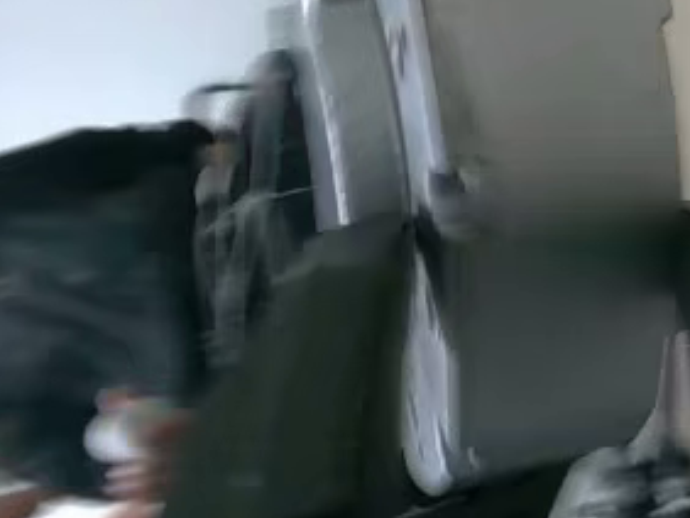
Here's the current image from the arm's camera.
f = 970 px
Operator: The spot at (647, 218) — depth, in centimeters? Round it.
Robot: 9
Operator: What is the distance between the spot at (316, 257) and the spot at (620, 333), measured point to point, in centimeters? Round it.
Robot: 3
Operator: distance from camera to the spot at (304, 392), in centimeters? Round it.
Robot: 7
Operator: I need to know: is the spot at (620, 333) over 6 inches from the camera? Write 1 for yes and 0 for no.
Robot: 0
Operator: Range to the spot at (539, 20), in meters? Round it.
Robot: 0.09
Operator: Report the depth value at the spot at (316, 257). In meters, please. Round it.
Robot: 0.09
